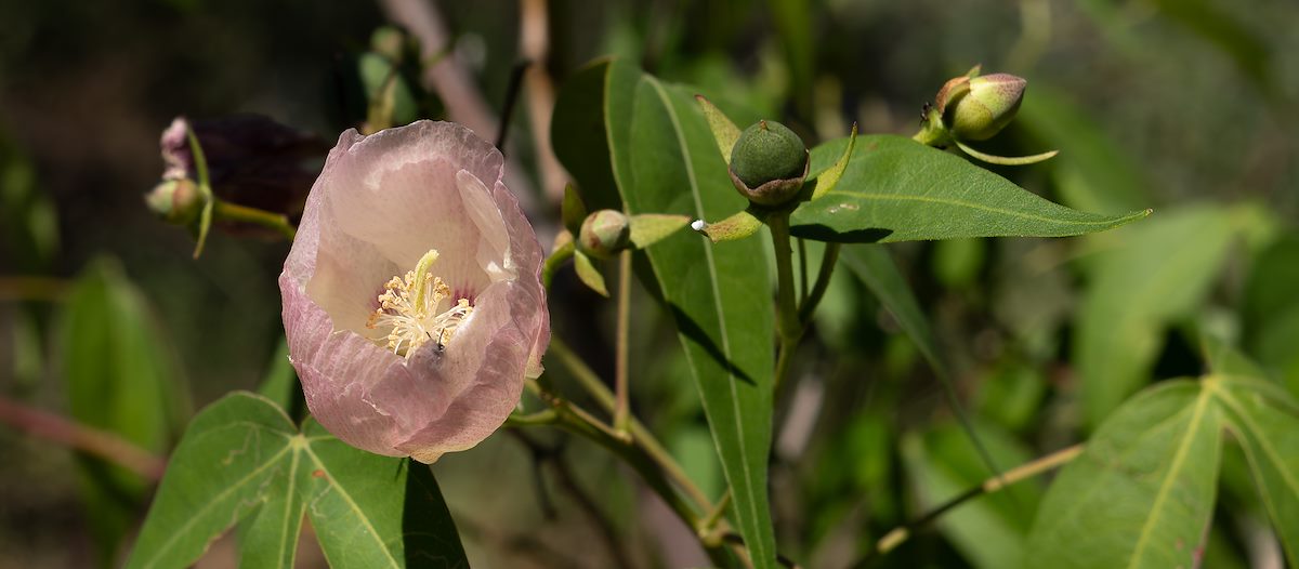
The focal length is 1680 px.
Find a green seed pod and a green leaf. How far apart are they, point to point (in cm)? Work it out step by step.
Green seed pod: at (769, 163), depth ≈ 24.3 cm
Green leaf: at (929, 198), depth ≈ 25.5 cm
Difference in the image plane ≈ 2.5 cm
Depth difference = 25.5 − 24.3 = 1.2 cm
Distance = √(difference in the image plane² + depth difference²) = √(2.5² + 1.2²) = 2.8 cm
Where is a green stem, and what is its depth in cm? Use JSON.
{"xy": [622, 344], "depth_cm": 30.8}
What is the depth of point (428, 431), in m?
0.252
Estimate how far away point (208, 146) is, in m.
0.312
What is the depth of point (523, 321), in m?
0.254
